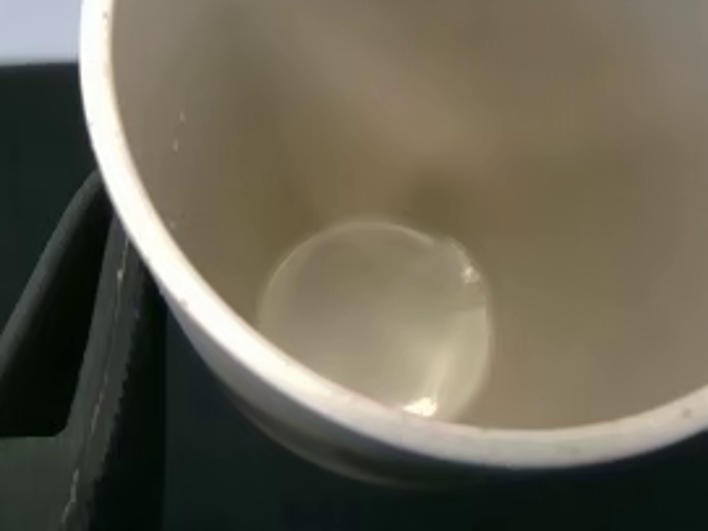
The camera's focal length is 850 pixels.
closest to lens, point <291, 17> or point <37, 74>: point <291, 17>
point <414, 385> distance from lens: 15 cm
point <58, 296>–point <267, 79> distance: 5 cm
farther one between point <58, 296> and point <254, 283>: point <254, 283>
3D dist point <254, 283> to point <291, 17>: 5 cm
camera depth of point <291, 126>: 13 cm
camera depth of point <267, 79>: 12 cm
